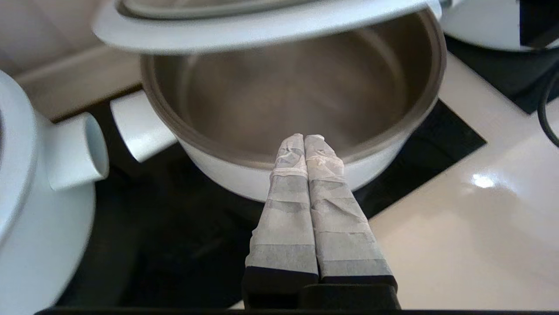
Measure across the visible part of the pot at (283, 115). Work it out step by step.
True size ≈ 29.9 cm
Edges: (124, 142), (437, 91)
Apparent size = √((437 - 124)² + (142 - 91)²) = 317 px
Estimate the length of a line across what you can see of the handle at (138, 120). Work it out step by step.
True size ≈ 7.0 cm
Edges: (125, 96), (157, 153)
Apparent size = √((157 - 125)² + (153 - 96)²) = 65 px
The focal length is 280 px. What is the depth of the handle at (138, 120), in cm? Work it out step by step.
Depth = focal length · true size / apparent size = 280 · 7.0 / 65 = 30.2 cm
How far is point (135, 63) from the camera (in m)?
0.45
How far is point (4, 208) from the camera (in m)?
0.21
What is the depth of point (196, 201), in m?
0.34
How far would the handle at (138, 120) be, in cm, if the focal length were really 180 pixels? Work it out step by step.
Depth = focal length · true size / apparent size = 180 · 7.0 / 65 = 19.4 cm
